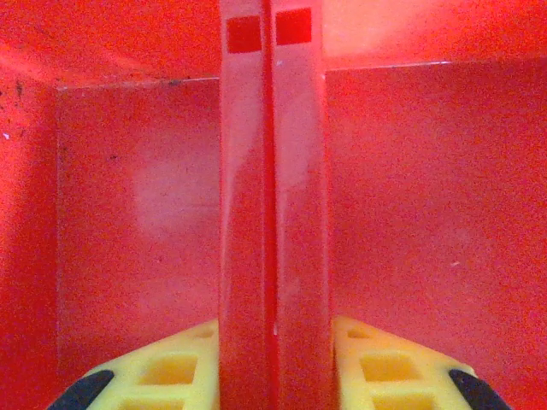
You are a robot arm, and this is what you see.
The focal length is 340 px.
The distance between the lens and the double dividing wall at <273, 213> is 0.065m.
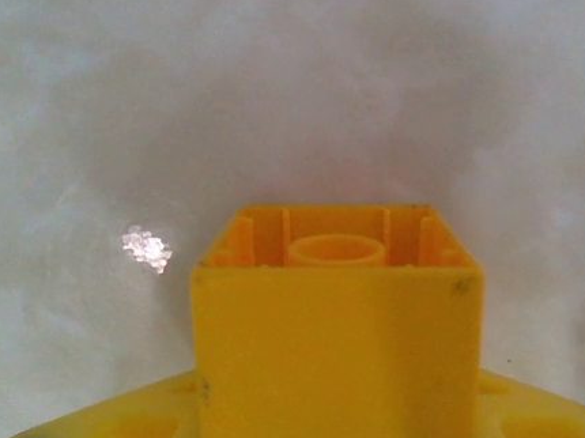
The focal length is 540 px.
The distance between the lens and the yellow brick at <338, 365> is 0.063m.
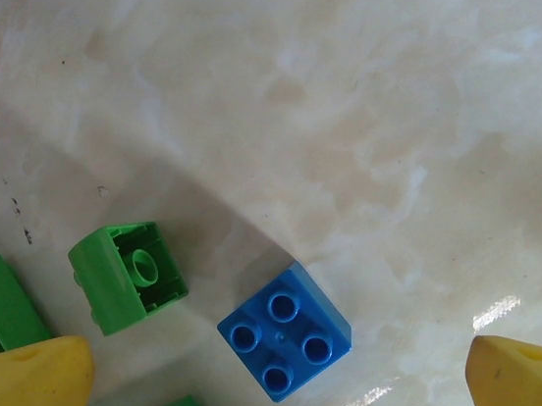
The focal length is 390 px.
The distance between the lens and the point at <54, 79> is 0.159m.
